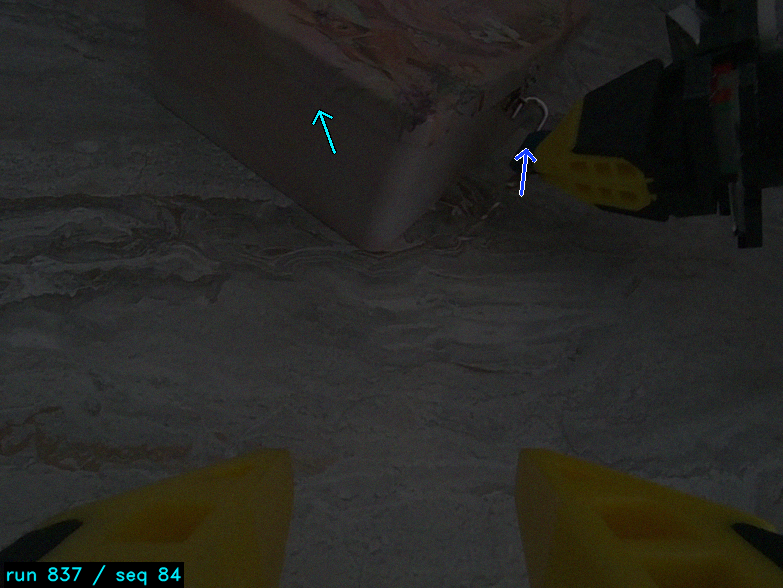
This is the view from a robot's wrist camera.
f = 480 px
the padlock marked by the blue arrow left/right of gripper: right
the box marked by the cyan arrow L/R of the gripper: left
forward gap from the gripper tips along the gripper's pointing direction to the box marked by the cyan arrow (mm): 159
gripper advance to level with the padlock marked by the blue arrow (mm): 214
